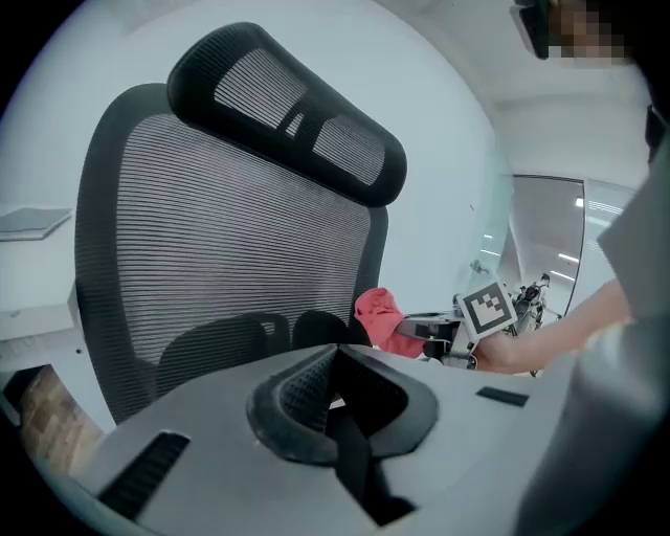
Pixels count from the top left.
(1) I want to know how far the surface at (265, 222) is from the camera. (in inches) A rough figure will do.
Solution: 8 in
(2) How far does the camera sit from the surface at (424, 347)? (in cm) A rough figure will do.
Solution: 24 cm
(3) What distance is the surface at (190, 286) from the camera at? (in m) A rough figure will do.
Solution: 0.13 m
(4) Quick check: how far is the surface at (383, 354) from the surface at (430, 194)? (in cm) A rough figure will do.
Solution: 82 cm
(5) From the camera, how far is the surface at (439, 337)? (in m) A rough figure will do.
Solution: 0.20 m
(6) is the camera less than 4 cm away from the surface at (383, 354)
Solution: no
